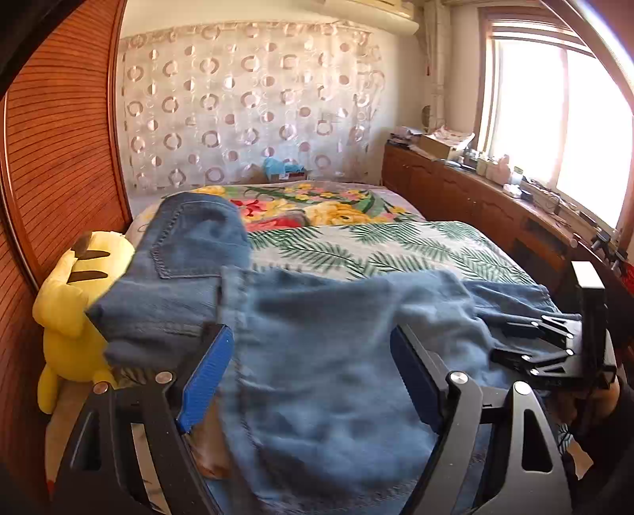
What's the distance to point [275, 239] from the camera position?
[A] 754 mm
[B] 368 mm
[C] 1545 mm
[B]
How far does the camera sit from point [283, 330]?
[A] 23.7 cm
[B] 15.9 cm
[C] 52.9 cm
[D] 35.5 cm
[B]
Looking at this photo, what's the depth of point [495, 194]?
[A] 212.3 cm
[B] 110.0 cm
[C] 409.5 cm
[B]
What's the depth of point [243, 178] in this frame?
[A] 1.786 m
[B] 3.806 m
[A]
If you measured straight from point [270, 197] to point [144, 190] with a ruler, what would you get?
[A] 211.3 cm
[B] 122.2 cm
[B]
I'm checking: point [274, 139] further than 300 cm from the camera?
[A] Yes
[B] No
[B]
